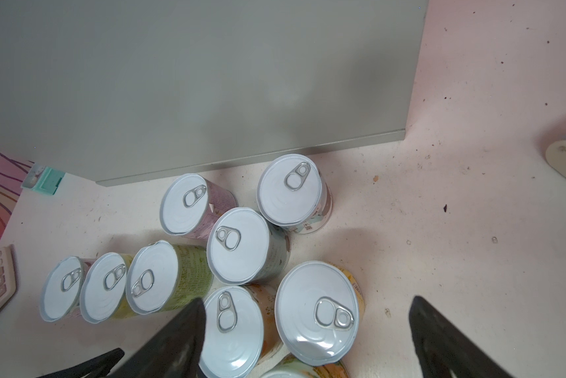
How far left/right must the TCP travel to sit in line with the yellow-labelled can at (317, 311)? The left-right offset of the yellow-labelled can at (317, 311) with respect to the end effector is 0.5 inches right.
If the hand keeps moving straight where it points, how far until the fingertips are level with the yellow-labelled can at (317, 311)? Along the gripper's pointing direction, the yellow-labelled can at (317, 311) lies ahead of the fingertips by 2.4 inches.
